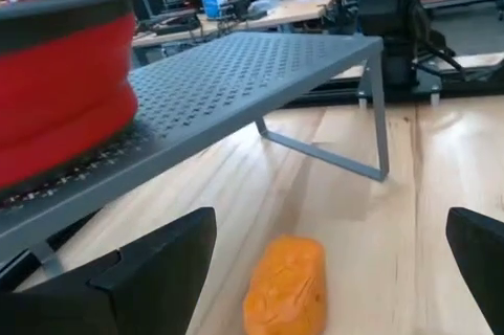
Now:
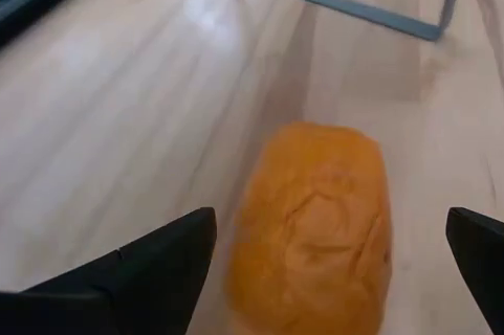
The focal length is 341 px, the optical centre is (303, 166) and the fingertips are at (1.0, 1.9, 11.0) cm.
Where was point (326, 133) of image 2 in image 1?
[296, 240]
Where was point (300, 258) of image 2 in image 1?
[273, 297]
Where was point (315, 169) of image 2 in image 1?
[287, 257]
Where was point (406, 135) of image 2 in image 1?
[352, 240]
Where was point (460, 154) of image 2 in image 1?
[382, 253]
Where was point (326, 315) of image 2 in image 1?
[285, 321]
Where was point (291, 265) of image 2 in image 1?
[269, 300]
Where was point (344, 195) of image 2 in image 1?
[297, 269]
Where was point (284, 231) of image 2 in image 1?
[268, 285]
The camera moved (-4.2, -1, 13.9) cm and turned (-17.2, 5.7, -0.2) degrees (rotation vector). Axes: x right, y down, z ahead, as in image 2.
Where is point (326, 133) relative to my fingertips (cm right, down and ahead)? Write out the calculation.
Match in image 1: (296, 240)
Lens distortion: small
With the camera's turn undone = (296, 240) rotated by (17.2, -5.7, 0.2) degrees = (262, 136)
Disparity in x = 262 − 326 = -64 px
Pixels from centre = 262 − 303 = -41 px
Depth = (focal length × move right − pixels from centre × move ahead) ÷ disparity = (341 × (-4.2) − (-41) × 13.9) ÷ (-64) = (-1432.2 − (-569.9)) ÷ (-64) = -862.3 ÷ (-64) = 13.5 cm
Right of the camera = (x − centre x) × depth ÷ focal length = (326 − 303) × 13.5 ÷ 341 = 0.9 cm
Down from the camera = (y − centre y) × depth ÷ focal length = (133 − 166) × 13.5 ÷ 341 = -1.3 cm
From the fingertips = (right, down, depth) − fingertips = (0.9, -1.3, 13.5) − (1.0, 1.9, 11.0) = (-0.1, -3.2, 2.5) cm
Between the fingers? no
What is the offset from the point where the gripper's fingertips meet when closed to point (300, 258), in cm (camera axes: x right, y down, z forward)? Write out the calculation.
Match in image 1: (273, 297)
Lens distortion: small
With the camera's turn undone = (273, 297) rotated by (17.2, -5.7, 0.2) degrees = (241, 189)
Disparity in y = 189 − 258 = -69 px
Pixels from centre = 189 − 166 = 23 px
Depth = (focal length × move down − pixels from centre × move ahead) ÷ disparity = (341 × (-1) − 23 × 13.9) ÷ (-69) = (-341 − 319.7) ÷ (-69) = -660.7 ÷ (-69) = 9.6 cm
Right of the camera = (x − centre x) × depth ÷ focal length = (300 − 303) × 9.6 ÷ 341 = -0.1 cm
Down from the camera = (y − centre y) × depth ÷ focal length = (258 − 166) × 9.6 ÷ 341 = 2.6 cm
From the fingertips = (right, down, depth) − fingertips = (-0.1, 2.6, 9.6) − (1.0, 1.9, 11.0) = (-1.1, 0.7, -1.4) cm
Between the fingers? yes
